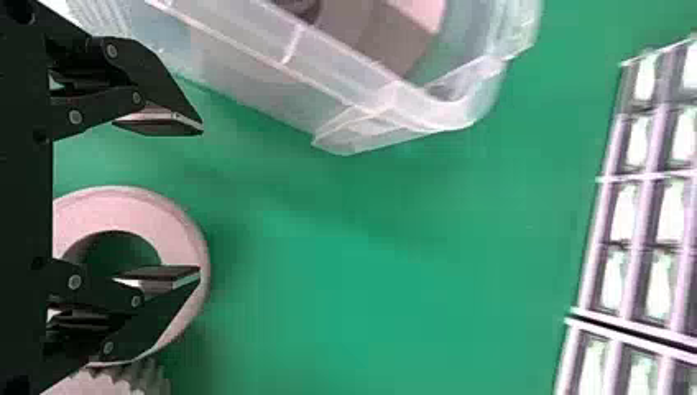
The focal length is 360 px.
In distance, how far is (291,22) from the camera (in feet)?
0.47

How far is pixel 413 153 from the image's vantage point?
13.00 inches

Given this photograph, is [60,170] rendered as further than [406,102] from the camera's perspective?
Yes

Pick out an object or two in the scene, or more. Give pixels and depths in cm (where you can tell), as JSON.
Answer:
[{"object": "bin", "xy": [247, 91], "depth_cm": 23.6}, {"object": "gray ring", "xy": [176, 229]}]

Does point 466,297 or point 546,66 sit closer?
point 466,297

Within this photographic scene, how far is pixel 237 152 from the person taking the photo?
0.27 metres

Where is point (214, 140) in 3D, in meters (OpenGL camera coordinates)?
(-0.100, 0.044, -0.262)

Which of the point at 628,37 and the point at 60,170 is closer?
the point at 60,170

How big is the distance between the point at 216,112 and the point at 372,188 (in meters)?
0.14

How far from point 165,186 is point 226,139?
0.06 metres

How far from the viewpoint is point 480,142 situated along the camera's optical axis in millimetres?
362

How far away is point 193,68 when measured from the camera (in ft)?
0.75

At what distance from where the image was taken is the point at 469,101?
0.18 meters

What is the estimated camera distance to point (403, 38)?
23.6cm

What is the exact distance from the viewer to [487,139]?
0.37 meters

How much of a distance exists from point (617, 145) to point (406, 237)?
0.30 m

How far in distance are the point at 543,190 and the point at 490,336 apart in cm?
17.0

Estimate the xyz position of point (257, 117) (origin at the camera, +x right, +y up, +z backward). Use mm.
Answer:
(-72, 64, -274)
